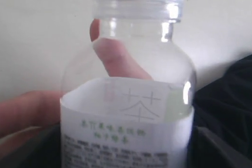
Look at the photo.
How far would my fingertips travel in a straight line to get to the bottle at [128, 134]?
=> Roughly 1.2 in.
